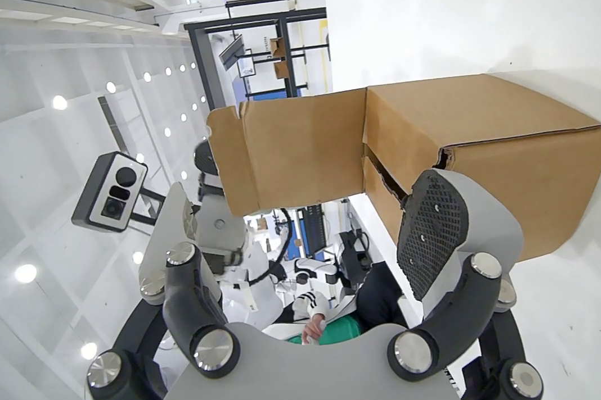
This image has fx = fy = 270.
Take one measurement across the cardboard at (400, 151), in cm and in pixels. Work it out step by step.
Actual size ~ 19.7 cm
Endpoints: (208, 124), (597, 179)
Size in the image = sqrt((597 - 208)**2 + (179 - 124)**2) = 393 px
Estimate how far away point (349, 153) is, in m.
0.177
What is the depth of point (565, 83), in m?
0.127
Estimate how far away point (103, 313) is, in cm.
341.3
